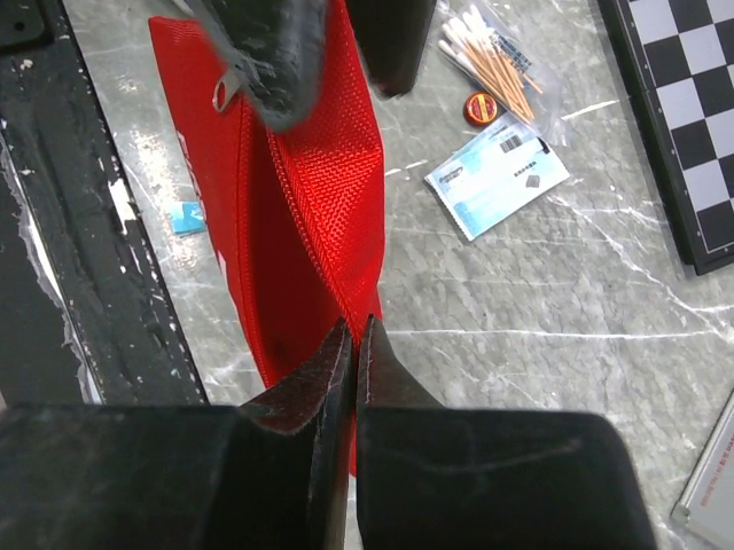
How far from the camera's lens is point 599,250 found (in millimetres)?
374

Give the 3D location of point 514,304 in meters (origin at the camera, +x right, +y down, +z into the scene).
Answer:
(0.111, 0.025, 0.361)

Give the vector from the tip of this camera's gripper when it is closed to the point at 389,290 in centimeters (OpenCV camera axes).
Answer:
(1.6, -0.5, 19.4)

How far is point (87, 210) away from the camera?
30.9cm

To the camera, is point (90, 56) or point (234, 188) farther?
point (90, 56)

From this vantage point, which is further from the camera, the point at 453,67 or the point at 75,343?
the point at 453,67

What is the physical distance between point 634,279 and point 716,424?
5.86 inches

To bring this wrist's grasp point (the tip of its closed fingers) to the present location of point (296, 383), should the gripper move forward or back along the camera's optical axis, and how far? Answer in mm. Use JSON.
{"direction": "back", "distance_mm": 59}

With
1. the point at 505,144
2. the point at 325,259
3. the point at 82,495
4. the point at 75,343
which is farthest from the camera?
the point at 505,144

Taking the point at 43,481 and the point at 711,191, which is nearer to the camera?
the point at 43,481

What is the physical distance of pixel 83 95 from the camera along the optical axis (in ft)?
1.02

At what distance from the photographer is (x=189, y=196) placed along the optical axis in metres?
0.32

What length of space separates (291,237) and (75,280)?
25.4cm

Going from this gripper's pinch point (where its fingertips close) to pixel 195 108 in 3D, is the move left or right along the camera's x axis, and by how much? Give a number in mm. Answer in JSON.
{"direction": "left", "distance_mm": 55}

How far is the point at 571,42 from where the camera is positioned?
0.37 m

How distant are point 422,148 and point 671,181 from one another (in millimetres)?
207

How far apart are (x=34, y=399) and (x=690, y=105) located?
1.775 feet

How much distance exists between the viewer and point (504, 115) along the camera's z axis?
0.36 meters

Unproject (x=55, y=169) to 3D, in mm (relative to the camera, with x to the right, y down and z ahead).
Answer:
(-219, -71, 306)

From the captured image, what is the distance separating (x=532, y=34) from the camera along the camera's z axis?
368 millimetres

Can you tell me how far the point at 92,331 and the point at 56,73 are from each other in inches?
7.08

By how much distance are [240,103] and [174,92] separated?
69mm

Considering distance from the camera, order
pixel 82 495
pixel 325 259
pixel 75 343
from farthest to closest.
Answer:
pixel 75 343 → pixel 325 259 → pixel 82 495

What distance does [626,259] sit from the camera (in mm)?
378

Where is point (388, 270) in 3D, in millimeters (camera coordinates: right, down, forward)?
(10, -1, 344)

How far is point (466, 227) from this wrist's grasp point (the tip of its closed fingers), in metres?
0.22

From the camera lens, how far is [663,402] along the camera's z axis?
382 mm
